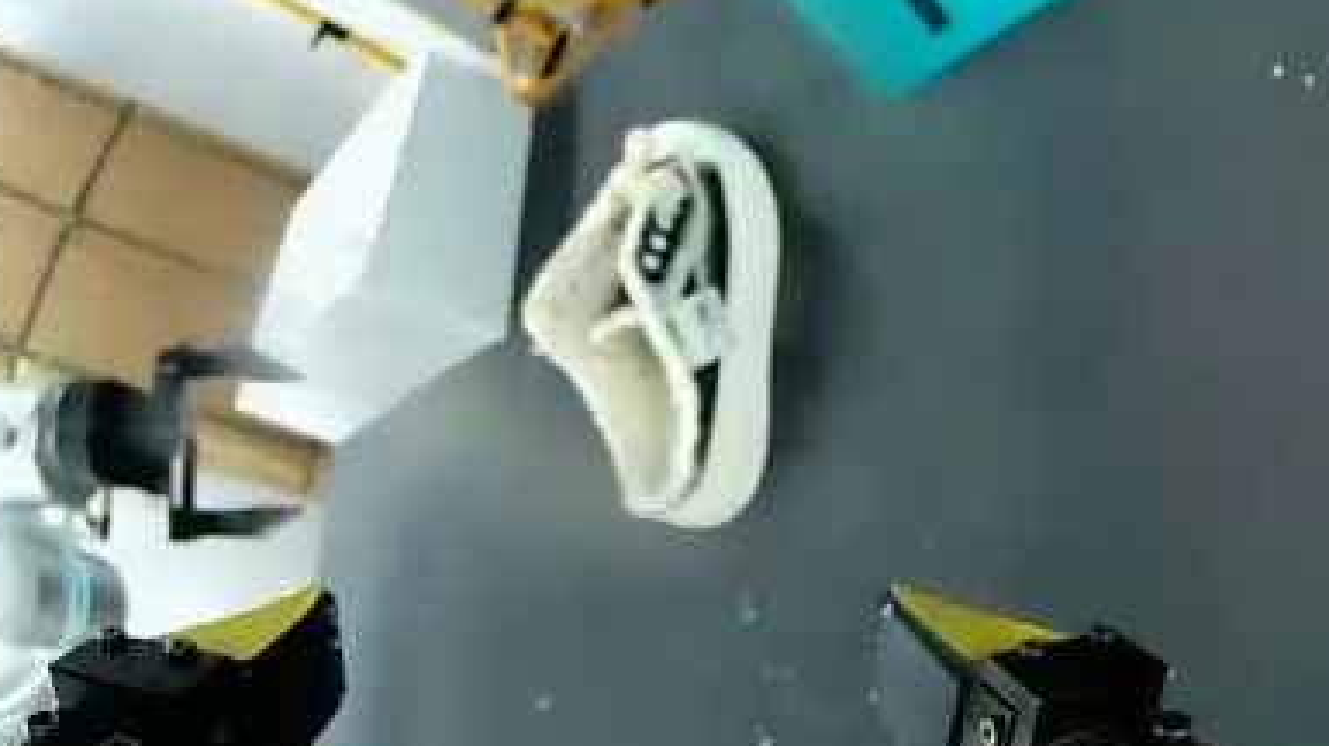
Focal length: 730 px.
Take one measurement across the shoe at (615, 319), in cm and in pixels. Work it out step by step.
Actual span ≈ 14.2 cm
Edge pixels: (522, 314), (770, 329)
Apparent span = sqrt((770 - 522)^2 + (329 - 314)^2) = 248 px
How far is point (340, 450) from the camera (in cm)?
86.7
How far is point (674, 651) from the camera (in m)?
0.377
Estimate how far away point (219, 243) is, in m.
1.556
